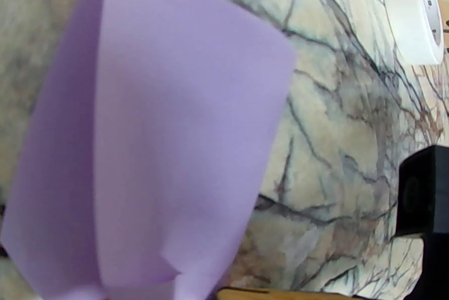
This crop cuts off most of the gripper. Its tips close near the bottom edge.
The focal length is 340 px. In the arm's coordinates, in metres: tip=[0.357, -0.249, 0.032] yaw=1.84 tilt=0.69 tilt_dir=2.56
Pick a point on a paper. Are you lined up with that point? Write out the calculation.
Paper: at (143, 158)
Going straight down, the gripper lands at: (137, 280)
Error right in the image ≈ 0.004 m
Error up in the image ≈ 0.039 m
Image right, in the arm's axes = (cos(yaw), sin(yaw)) = (cos(1.84), sin(1.84)) = (-0.266, 0.964)
Image up, in the arm's axes = (-sin(yaw), cos(yaw)) = (-0.964, -0.266)
Move = error right · image right + error up · image up = 0.004 · (-0.266, 0.964) + 0.039 · (-0.964, -0.266) = (-0.039, -0.007) m
Goal = tip + move = (0.357, -0.249) + (-0.039, -0.007) = (0.318, -0.256) m
Length of the move = √((-0.039)² + (-0.007)²) = 0.040 m
Lined up (within 0.02 m)? 0.040 ≥ 0.02, so no
